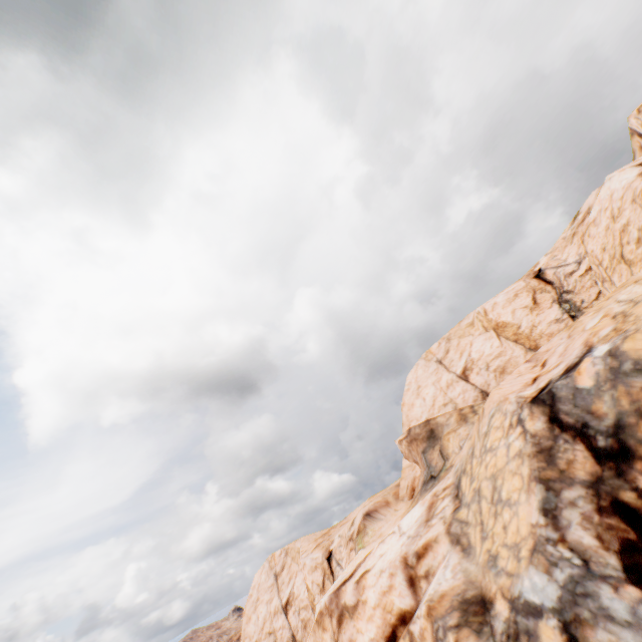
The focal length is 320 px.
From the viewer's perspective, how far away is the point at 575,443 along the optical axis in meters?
11.0

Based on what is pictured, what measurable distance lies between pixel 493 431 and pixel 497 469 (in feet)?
5.84

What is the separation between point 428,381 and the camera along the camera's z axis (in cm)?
4006

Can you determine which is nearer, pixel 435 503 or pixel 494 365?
pixel 435 503

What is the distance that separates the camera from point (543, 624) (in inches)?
348

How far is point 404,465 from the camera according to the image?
37625mm

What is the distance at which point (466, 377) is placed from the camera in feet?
116

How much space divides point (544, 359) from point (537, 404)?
404 cm

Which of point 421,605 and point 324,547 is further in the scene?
point 324,547

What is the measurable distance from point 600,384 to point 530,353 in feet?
65.0

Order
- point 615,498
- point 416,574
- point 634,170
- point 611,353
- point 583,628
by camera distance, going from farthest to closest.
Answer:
point 634,170 → point 416,574 → point 611,353 → point 615,498 → point 583,628

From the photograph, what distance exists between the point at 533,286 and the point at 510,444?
21.8m

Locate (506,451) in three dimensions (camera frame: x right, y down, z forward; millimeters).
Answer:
(7230, 5114, 12539)

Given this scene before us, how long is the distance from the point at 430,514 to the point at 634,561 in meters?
8.64

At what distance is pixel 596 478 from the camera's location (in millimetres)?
10109

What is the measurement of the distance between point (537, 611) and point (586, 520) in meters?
2.94

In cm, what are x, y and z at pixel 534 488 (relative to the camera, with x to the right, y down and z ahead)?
(713, 559, 1073)

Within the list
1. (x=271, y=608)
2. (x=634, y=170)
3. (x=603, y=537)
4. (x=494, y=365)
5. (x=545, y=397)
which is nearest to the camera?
(x=603, y=537)

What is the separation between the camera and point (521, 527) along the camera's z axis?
10703mm

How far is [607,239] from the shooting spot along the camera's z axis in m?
17.5

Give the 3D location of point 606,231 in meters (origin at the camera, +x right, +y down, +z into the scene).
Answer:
(15.59, -4.90, 17.53)

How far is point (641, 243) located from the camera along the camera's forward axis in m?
15.0

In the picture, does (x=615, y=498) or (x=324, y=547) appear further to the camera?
(x=324, y=547)
